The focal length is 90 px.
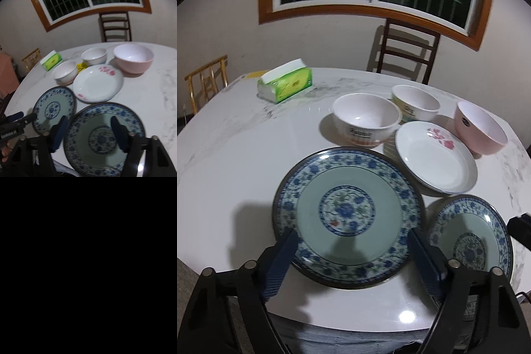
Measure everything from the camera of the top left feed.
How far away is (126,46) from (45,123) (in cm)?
42.0

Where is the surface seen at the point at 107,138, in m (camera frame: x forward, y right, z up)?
(0.171, 0.045, -0.117)

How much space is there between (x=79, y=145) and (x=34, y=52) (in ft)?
5.54

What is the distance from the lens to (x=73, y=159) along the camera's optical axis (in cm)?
14.3

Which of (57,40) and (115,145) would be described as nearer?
(115,145)

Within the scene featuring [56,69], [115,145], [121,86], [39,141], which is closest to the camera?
[39,141]

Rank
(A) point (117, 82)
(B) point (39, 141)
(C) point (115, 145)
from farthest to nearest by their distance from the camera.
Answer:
(A) point (117, 82) > (C) point (115, 145) > (B) point (39, 141)

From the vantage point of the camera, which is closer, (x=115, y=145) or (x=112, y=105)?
(x=115, y=145)

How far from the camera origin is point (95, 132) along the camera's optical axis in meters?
0.19

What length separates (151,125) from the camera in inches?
6.15

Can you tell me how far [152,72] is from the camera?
0.26m

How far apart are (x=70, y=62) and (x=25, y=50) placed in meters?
1.75

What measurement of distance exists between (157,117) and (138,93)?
9.6 centimetres

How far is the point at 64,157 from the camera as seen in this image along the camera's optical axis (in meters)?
0.16

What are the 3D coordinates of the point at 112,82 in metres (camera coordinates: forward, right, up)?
(0.278, 0.083, 0.021)

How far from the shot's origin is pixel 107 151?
0.491 feet

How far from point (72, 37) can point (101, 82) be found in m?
1.11

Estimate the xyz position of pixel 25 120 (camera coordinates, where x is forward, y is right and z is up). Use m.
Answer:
(0.129, -0.130, -0.063)

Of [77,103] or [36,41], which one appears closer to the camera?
[77,103]

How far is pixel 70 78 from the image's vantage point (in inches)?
11.94

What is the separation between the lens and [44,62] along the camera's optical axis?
486 millimetres

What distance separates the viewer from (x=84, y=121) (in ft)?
0.70

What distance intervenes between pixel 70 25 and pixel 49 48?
0.57 meters
